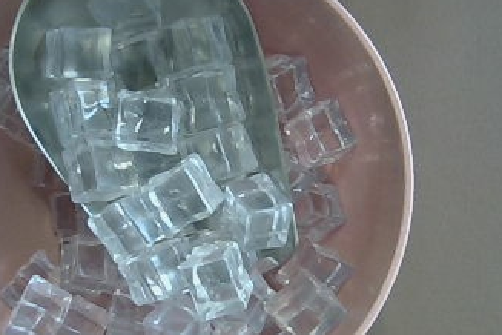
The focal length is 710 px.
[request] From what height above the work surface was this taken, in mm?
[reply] 368 mm.
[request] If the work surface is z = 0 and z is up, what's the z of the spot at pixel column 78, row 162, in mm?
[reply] 85 mm.
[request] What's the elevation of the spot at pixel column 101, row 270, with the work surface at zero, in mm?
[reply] 61 mm.
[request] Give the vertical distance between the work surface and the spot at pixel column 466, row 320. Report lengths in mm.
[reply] 0 mm.
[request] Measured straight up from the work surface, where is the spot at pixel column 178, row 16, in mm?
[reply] 91 mm.
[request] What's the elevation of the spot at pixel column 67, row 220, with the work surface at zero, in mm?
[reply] 31 mm.
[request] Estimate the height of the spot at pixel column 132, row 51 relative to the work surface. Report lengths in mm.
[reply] 84 mm.
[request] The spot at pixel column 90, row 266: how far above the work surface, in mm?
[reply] 62 mm.
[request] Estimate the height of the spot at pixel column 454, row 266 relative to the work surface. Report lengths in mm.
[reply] 0 mm.
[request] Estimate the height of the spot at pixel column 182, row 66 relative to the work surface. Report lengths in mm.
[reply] 87 mm.
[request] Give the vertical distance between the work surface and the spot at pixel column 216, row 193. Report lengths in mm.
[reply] 91 mm.
